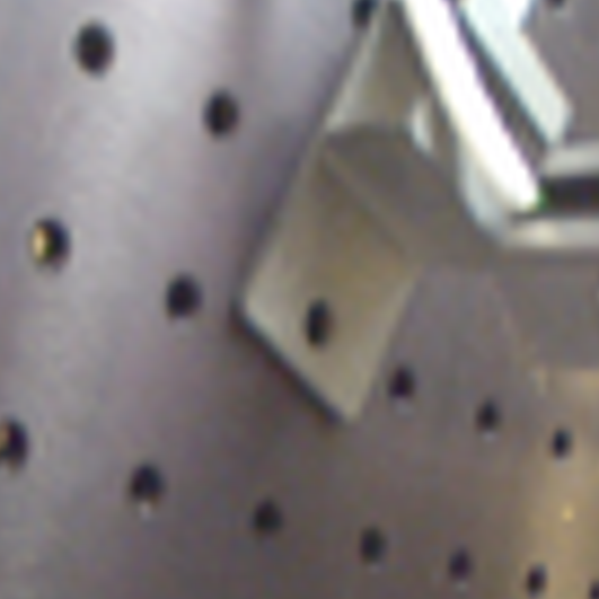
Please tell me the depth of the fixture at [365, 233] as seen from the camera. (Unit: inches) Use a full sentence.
The camera is separated from the fixture at [365, 233] by 6.8 inches.
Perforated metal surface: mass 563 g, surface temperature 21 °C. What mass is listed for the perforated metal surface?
The perforated metal surface has a listed mass of 563 g.
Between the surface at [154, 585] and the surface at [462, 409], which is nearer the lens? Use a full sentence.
Between the surface at [462, 409] and the surface at [154, 585], the one more in the foreground is the surface at [154, 585].
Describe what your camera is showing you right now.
The view is a blurry close-up of a greyish metal surface dotted with rows of holes. An angled metal piece sits near the middle, and a brighter metallic structure fills the upper right corner.
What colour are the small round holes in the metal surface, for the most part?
Most of the small round holes look black.
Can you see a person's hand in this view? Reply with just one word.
No
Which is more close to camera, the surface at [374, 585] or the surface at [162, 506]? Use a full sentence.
Of the surface at [374, 585] and the surface at [162, 506], the one in front from the camera's view is the surface at [162, 506].
